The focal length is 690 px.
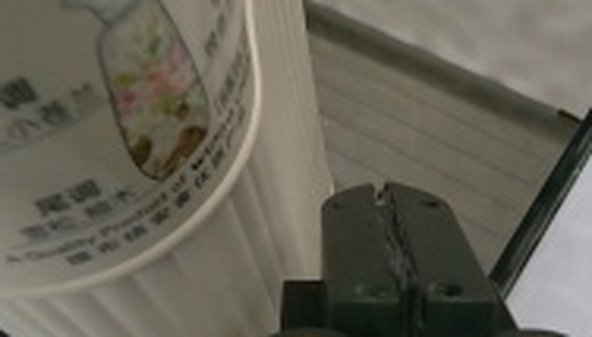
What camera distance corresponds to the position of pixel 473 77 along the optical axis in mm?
225

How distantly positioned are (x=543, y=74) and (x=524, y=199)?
0.040m

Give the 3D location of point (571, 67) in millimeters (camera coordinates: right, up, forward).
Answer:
(81, 29, 199)

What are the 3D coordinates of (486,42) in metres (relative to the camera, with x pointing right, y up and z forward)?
(0.059, 0.039, 0.213)

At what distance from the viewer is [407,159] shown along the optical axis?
0.699 feet

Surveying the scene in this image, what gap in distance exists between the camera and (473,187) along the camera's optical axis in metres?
0.205

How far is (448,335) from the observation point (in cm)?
7.6

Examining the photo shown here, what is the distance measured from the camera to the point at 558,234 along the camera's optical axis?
0.194 meters

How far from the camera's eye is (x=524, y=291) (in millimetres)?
186

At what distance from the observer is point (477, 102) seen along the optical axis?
220 mm

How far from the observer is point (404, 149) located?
21.5 centimetres

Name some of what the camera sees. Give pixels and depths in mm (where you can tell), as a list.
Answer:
- cream bottle [17,61]
- shiny end wall [473,26]: 211 mm
